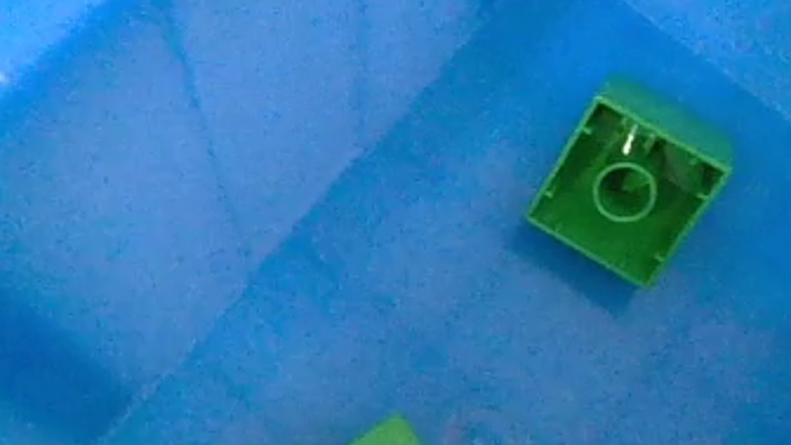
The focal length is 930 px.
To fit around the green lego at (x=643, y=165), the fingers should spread 0.031 metres.
